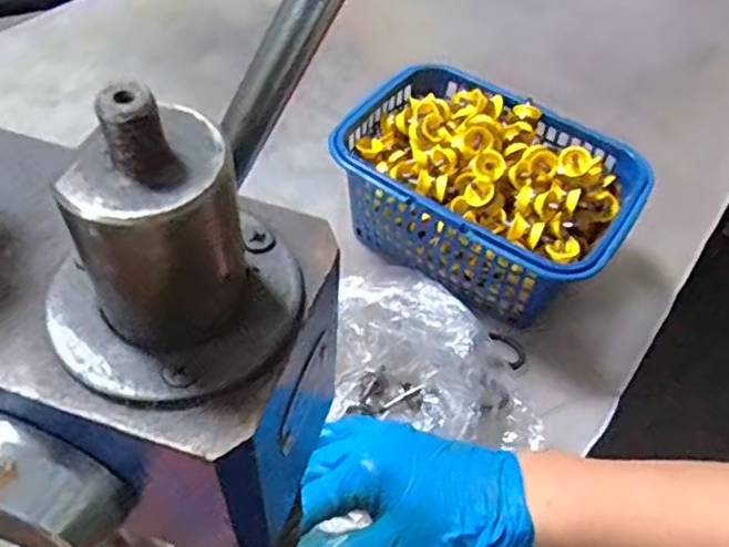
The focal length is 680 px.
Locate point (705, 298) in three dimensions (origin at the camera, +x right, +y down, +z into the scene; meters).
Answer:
(0.719, 0.053, 1.426)

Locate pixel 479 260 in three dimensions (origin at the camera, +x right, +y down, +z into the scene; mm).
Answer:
(92, -10, 542)

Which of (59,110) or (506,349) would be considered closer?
(506,349)

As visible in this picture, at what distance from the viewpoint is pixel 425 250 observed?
0.57 m

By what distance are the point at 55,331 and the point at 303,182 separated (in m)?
0.57

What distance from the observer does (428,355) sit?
1.601 ft

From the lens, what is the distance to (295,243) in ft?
0.54

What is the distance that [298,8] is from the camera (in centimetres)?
16.5

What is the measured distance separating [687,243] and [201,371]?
2.604 ft

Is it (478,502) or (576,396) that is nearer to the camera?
(478,502)

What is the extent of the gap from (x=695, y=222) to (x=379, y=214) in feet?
1.43

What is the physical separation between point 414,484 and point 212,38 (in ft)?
2.17

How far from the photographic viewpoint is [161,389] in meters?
0.14

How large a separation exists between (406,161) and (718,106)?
477 millimetres

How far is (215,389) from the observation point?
0.14 metres

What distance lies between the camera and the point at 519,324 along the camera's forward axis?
572mm

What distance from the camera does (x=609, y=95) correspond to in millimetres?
816

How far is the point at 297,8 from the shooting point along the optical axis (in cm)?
16.5

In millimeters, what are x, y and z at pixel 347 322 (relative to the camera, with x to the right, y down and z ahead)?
(-14, 41, 569)

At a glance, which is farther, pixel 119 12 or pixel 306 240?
pixel 119 12

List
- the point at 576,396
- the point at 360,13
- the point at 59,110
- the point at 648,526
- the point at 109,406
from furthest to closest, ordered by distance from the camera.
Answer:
the point at 360,13 > the point at 59,110 > the point at 576,396 > the point at 648,526 > the point at 109,406

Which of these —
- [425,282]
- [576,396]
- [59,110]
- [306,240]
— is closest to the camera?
[306,240]

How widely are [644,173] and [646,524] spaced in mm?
331
